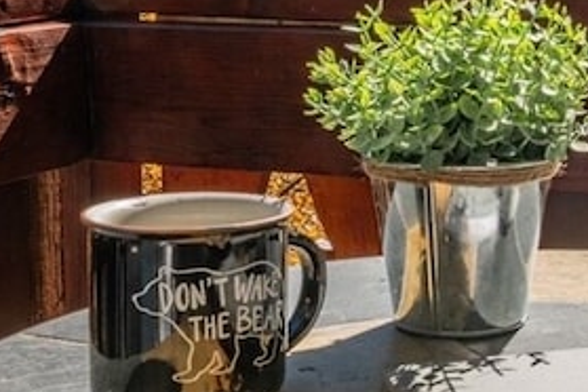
camera depth of the black enamel mug near (194,302) = 0.984 metres
more remote of the point at (20,140) and the point at (112,371) = The point at (20,140)
the silver planter pot near (460,245) camera depth = 1.087 metres
depth at the point at (456,114) = 1.068 metres
